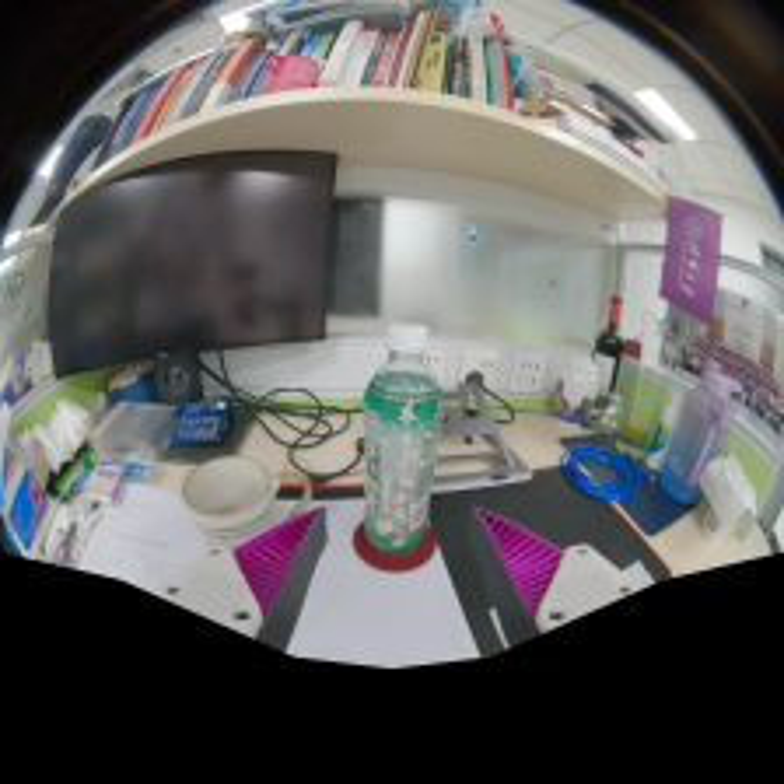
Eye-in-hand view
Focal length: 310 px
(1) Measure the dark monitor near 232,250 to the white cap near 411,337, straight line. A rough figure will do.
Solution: 13 inches
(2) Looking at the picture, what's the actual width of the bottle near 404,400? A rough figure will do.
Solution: 2 inches
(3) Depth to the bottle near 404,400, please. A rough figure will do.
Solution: 8 inches
